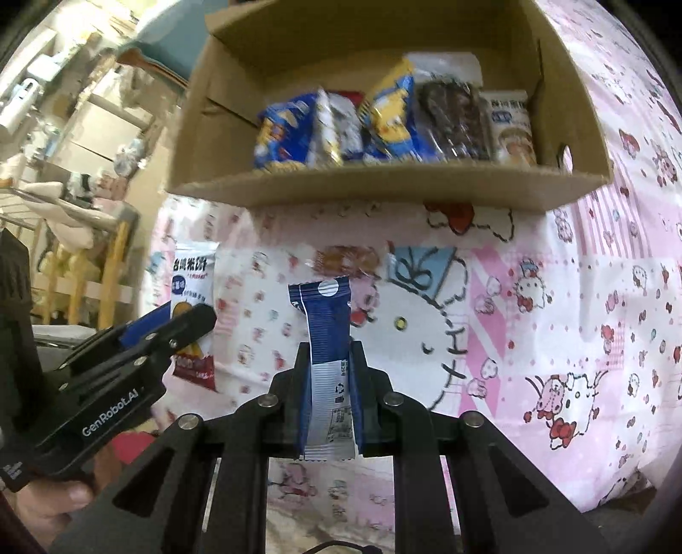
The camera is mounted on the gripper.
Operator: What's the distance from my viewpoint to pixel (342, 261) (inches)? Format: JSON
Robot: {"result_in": 8.0}
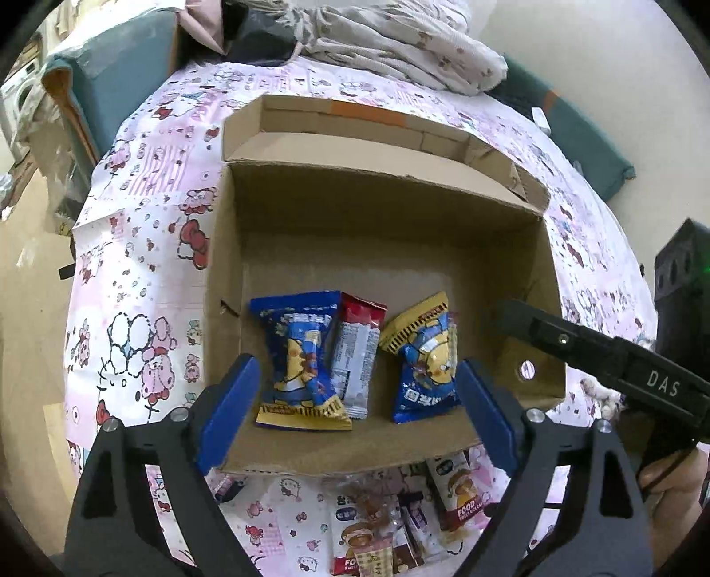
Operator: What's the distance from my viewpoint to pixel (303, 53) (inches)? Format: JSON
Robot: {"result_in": 25.3}
